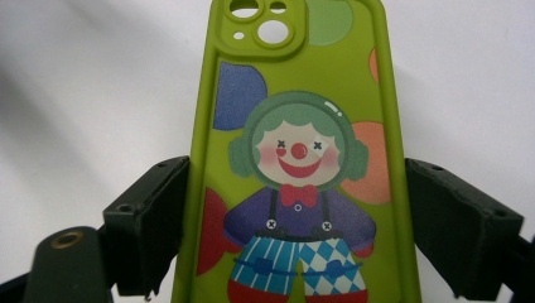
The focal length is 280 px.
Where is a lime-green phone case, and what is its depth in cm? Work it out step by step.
Pixel: (328, 76)
Opposite edges: (191, 151), (403, 151)
Apparent span = 403 − 191 = 212 px
Physical span ≈ 6.6 cm
Depth = focal length × physical span ÷ apparent span = 280 × 6.6 ÷ 212 = 8.7 cm
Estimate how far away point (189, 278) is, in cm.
7.4
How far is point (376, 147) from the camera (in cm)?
8.6
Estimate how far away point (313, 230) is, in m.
0.08
